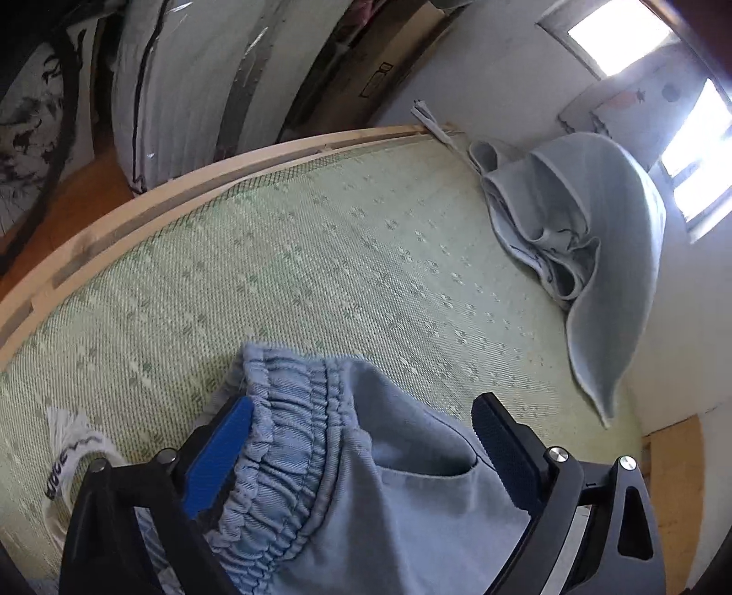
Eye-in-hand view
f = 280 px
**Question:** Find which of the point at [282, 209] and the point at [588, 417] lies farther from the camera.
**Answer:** The more distant is the point at [588, 417].

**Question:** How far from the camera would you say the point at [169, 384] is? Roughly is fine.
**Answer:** The depth is 123 mm.

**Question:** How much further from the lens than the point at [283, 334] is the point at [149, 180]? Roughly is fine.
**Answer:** The point at [149, 180] is 182 mm farther back.

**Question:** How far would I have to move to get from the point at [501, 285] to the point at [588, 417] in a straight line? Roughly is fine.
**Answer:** I get 348 mm.

